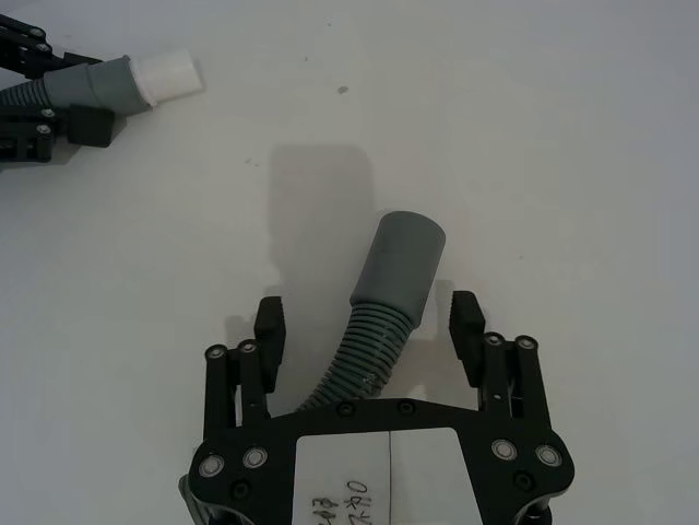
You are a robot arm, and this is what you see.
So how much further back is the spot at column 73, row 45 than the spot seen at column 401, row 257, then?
8.0 cm
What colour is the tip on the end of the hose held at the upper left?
The tip is white.
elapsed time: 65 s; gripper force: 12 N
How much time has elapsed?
The elapsed time is 65 s.
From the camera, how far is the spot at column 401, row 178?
20.2 cm
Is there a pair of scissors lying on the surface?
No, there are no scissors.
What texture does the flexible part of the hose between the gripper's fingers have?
It has a ribbed texture with rings running around it.
